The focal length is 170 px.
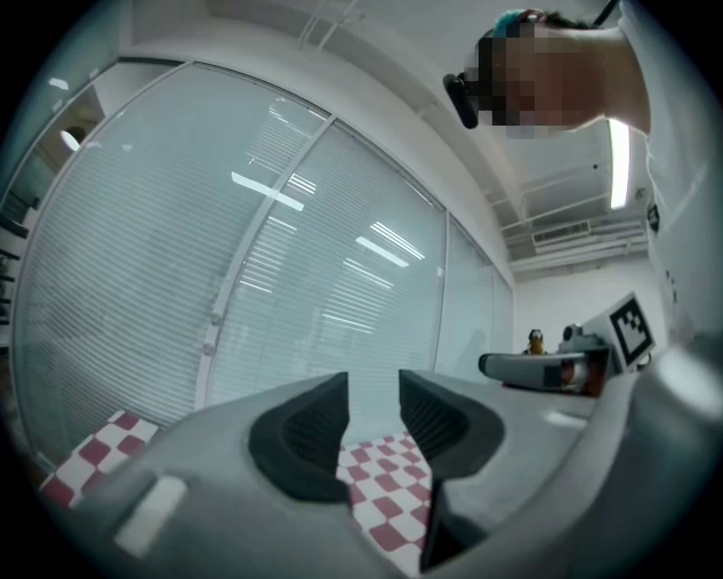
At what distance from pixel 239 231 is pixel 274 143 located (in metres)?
0.523

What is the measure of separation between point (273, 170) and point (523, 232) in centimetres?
413.4

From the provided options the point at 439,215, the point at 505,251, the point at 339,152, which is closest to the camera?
the point at 339,152

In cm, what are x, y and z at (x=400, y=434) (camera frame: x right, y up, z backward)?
(24.2, -94.3, -90.6)

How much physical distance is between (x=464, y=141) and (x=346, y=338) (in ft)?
9.758

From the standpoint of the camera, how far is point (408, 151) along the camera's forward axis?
1.317 metres

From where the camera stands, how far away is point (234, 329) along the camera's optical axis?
0.529 meters

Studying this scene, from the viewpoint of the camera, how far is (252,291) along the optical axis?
580mm

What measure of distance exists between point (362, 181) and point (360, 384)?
1142mm

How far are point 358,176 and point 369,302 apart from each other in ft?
2.472

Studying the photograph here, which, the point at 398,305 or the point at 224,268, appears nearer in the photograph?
the point at 224,268

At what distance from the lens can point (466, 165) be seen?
6.855 feet

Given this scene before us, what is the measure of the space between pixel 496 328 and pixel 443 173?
6.843 feet

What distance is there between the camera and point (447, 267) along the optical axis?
1346 millimetres

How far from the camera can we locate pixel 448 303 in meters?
1.298

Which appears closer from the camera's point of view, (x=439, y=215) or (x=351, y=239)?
(x=351, y=239)

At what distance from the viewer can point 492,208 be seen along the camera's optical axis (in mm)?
2530

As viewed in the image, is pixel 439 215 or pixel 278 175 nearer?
pixel 278 175

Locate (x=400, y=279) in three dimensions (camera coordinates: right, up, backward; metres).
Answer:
(0.233, 0.062, -1.016)

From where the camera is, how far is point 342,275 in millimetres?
797

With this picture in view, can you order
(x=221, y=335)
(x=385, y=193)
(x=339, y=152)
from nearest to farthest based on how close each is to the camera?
(x=221, y=335)
(x=339, y=152)
(x=385, y=193)

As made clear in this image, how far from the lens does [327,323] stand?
0.732 meters

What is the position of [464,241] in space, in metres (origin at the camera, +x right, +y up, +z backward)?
(1.093, 0.515, -1.631)
